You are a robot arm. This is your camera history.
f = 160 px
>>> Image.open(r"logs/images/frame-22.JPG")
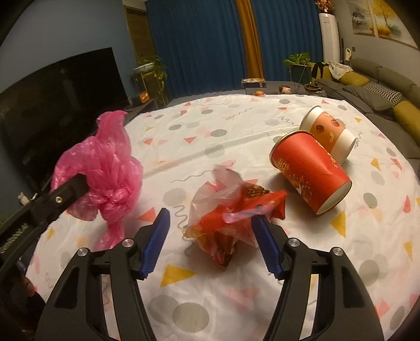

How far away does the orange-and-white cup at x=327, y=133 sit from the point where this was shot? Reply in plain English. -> It's about 17.5 centimeters away.
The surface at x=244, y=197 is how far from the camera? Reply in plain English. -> Around 11.5 centimeters.
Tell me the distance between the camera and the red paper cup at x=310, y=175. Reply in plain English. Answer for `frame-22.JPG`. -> 13.4 centimeters, roughly.
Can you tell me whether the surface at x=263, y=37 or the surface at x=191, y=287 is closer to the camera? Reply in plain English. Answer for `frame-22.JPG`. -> Pretty sure it's the surface at x=191, y=287.
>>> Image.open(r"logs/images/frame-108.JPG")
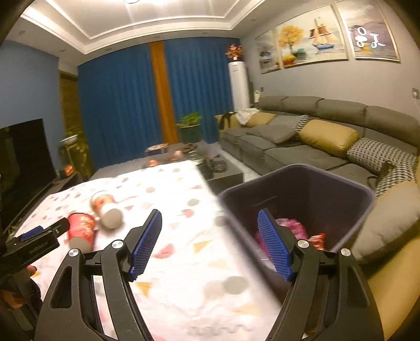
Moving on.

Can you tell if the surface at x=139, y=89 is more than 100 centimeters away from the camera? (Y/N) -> Y.
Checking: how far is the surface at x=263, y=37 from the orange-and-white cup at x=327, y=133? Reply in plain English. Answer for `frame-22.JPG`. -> Best guess: 311.2 centimeters.
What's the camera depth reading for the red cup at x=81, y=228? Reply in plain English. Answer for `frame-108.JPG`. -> Roughly 23.1 centimeters from the viewpoint.
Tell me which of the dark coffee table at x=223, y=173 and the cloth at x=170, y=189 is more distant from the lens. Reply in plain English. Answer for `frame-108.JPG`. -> It would be the dark coffee table.
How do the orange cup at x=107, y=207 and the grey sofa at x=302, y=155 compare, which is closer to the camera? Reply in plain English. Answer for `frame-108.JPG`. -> The orange cup is closest.
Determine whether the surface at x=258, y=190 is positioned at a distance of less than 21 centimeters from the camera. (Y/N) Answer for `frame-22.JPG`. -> Y.
